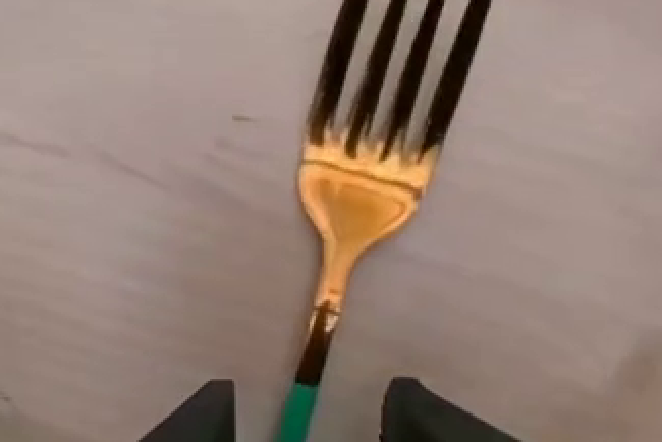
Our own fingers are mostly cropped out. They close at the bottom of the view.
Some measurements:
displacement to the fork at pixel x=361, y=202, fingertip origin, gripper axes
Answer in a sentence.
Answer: Getting the fingertips onto the fork at pixel x=361, y=202 requires moving 0.4 inches right, 1.3 inches up and 0.7 inches forward.
